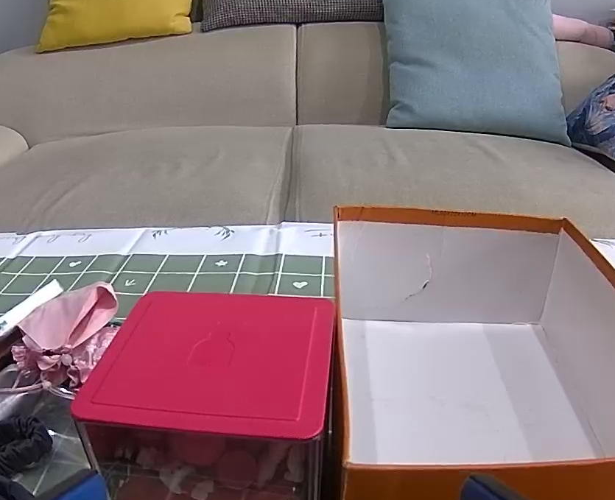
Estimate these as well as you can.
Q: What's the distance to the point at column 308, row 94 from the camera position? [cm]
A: Roughly 133.9 centimetres.
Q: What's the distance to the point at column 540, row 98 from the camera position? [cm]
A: Roughly 118.0 centimetres.
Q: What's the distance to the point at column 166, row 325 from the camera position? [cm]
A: Roughly 29.1 centimetres.
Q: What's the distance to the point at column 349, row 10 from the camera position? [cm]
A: Roughly 132.5 centimetres.
